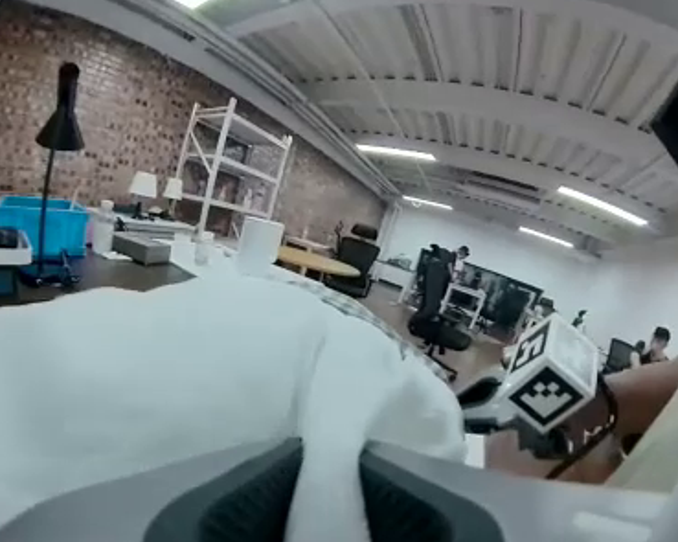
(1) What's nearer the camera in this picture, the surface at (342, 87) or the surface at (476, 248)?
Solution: the surface at (342, 87)
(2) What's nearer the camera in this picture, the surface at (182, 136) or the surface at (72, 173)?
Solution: the surface at (72, 173)
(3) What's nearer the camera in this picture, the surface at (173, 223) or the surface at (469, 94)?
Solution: the surface at (173, 223)
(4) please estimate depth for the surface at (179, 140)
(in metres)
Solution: 2.55 m
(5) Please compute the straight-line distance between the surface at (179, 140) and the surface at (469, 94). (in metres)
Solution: 3.10 m
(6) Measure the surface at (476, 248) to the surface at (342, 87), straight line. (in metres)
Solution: 4.01 m
